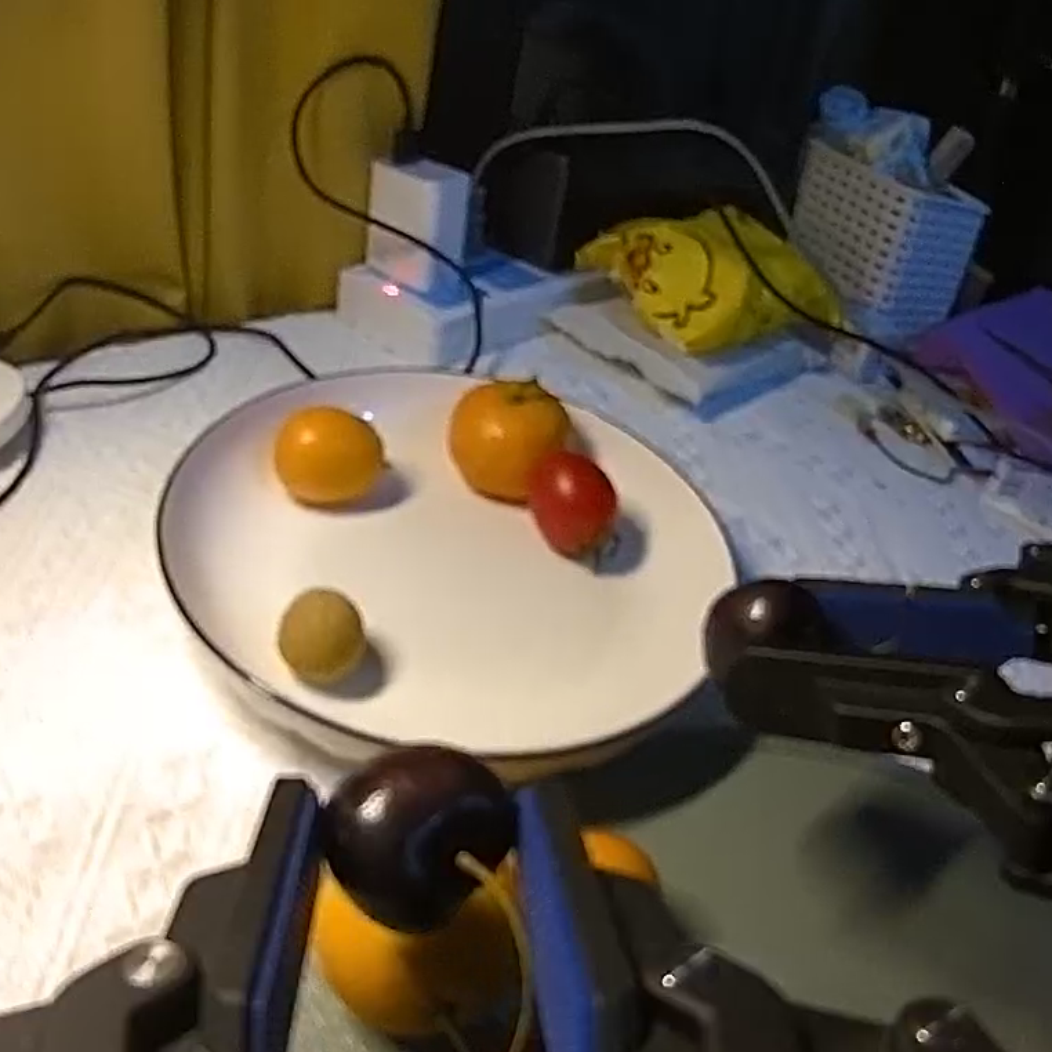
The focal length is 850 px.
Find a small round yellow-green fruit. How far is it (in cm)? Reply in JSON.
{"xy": [322, 631], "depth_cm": 22.0}
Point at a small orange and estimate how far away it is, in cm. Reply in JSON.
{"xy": [505, 425], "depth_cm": 28.0}
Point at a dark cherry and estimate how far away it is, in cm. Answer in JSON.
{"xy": [421, 805], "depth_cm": 11.5}
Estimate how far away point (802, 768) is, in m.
0.23
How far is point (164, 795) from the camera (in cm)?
20.3
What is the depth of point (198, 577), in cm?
23.4
